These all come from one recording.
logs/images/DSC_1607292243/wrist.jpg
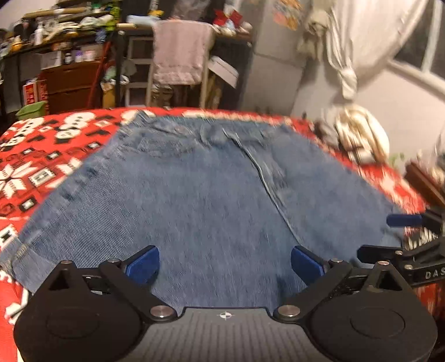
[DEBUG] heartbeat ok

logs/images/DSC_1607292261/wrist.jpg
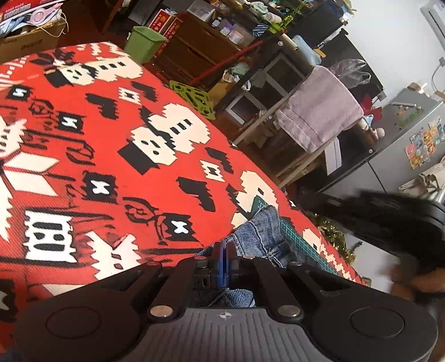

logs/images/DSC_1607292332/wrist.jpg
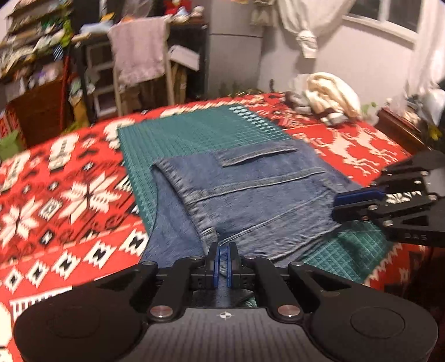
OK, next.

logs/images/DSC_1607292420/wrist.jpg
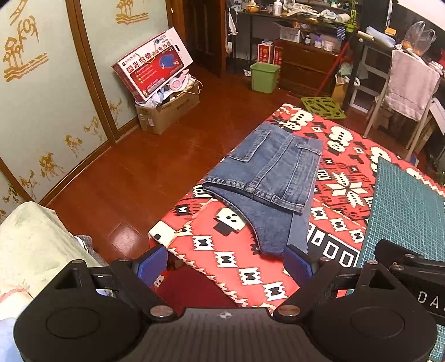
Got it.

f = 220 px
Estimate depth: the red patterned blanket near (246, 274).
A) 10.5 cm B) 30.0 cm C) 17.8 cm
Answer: B) 30.0 cm
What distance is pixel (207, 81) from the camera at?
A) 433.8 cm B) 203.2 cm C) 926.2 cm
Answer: B) 203.2 cm
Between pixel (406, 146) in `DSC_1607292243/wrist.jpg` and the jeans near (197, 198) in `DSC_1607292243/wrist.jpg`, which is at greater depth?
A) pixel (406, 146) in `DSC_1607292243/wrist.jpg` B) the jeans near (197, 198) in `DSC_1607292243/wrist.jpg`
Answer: A) pixel (406, 146) in `DSC_1607292243/wrist.jpg`
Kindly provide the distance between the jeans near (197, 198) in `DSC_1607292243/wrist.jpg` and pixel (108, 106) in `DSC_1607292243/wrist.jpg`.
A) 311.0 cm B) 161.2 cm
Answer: B) 161.2 cm
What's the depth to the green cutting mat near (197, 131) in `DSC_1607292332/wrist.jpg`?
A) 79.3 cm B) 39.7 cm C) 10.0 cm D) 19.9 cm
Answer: B) 39.7 cm
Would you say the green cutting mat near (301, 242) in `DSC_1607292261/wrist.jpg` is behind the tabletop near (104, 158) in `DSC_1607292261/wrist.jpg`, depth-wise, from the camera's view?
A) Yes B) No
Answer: A) Yes
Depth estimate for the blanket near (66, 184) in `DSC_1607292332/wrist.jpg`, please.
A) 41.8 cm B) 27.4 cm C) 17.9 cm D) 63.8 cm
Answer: B) 27.4 cm
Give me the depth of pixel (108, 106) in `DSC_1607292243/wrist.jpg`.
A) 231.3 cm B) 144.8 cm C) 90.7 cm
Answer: B) 144.8 cm
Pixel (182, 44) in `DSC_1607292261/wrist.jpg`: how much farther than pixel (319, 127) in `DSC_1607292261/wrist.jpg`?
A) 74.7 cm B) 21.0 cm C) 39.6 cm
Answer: C) 39.6 cm
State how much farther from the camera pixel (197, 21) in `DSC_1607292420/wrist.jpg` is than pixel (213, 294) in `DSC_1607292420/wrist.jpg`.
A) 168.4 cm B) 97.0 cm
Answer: A) 168.4 cm
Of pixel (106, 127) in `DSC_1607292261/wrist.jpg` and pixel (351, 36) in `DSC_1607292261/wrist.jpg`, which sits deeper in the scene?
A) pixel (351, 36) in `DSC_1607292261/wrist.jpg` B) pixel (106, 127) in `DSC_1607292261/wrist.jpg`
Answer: A) pixel (351, 36) in `DSC_1607292261/wrist.jpg`
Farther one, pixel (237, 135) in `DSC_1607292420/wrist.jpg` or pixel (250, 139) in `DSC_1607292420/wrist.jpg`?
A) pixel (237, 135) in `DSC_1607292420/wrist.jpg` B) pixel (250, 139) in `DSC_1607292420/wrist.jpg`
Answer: A) pixel (237, 135) in `DSC_1607292420/wrist.jpg`
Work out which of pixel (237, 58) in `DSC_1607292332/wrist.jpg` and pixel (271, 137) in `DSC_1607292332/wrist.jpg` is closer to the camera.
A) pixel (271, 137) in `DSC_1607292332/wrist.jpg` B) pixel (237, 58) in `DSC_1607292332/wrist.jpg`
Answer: A) pixel (271, 137) in `DSC_1607292332/wrist.jpg`
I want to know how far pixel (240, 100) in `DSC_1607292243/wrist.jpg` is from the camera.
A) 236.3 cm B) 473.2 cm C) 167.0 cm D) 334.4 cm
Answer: C) 167.0 cm
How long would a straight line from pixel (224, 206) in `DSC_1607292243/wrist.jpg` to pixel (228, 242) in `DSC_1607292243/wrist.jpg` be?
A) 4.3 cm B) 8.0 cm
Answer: A) 4.3 cm
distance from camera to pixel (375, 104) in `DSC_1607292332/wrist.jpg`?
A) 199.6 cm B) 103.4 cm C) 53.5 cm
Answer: B) 103.4 cm
